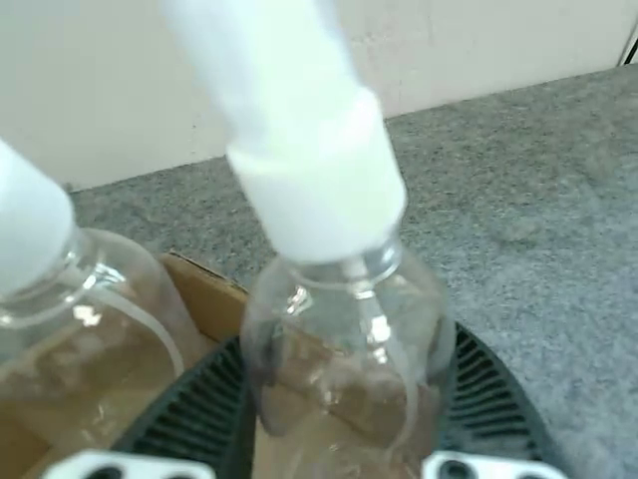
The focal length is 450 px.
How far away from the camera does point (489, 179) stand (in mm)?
248

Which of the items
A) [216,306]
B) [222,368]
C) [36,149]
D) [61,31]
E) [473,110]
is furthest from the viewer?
[473,110]

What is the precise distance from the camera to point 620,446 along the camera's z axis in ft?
0.483

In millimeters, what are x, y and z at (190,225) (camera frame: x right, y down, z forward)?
(-75, -8, 242)

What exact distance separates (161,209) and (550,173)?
0.217 m

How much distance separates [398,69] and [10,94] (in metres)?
0.215

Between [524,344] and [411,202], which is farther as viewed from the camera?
[411,202]

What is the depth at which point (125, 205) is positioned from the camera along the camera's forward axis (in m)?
0.259

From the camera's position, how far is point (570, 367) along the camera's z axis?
0.551 ft

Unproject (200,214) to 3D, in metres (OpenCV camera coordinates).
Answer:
(-0.072, -0.014, 0.248)

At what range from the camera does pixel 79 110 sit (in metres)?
0.243

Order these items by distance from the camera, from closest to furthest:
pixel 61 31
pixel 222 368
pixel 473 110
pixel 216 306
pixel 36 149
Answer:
pixel 222 368
pixel 216 306
pixel 61 31
pixel 36 149
pixel 473 110

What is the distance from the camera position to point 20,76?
22.3 cm

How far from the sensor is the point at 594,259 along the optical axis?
20.3cm

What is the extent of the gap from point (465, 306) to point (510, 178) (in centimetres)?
9.4

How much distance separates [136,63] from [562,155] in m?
0.239

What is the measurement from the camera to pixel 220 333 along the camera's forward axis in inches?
7.03

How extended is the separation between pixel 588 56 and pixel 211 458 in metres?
0.357

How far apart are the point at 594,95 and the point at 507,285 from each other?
0.184 meters

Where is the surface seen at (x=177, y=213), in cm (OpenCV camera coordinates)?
(-8.5, -1.5, 25.0)

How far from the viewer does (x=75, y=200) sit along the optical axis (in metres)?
0.265

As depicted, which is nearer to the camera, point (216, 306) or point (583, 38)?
point (216, 306)

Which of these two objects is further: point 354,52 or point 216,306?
point 354,52
